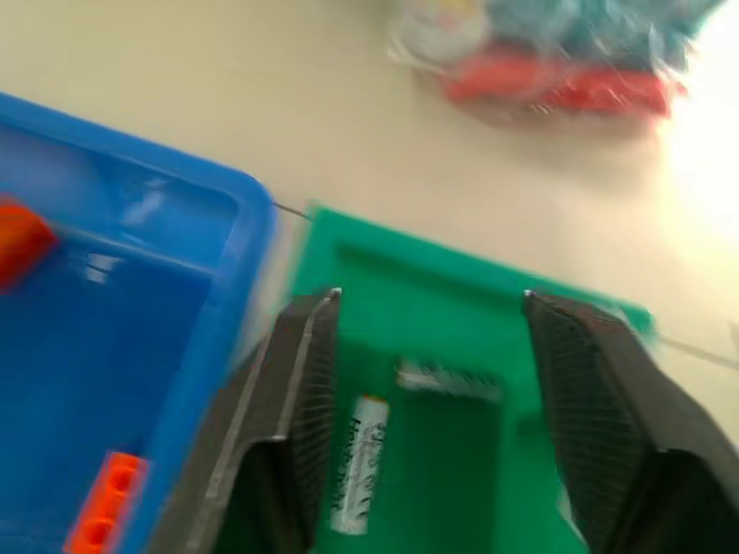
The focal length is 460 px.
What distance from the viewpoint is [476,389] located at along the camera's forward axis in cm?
20.0

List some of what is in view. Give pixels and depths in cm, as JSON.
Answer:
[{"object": "battery", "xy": [355, 478], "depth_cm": 17.8}, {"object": "blurred pale strip", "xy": [445, 376], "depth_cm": 19.5}]

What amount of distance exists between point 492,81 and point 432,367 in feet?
0.554

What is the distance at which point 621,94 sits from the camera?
30.7 cm

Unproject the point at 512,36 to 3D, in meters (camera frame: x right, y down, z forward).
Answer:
(0.075, -0.127, 0.243)

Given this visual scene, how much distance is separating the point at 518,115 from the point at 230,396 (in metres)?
0.284

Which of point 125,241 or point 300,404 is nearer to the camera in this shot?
point 300,404

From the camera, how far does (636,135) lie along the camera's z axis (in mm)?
322

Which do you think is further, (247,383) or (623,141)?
(623,141)

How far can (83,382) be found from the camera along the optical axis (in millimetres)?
159

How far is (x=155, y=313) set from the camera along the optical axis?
0.575 ft

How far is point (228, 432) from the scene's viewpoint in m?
0.058

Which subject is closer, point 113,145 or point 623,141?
point 113,145

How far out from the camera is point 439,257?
0.143 meters

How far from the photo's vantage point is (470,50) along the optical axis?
0.783 feet

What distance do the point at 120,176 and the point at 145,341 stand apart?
0.061 metres

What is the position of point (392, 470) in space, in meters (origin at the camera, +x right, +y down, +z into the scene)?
(0.009, 0.077, 0.183)

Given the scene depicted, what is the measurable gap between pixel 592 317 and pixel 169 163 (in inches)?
5.50
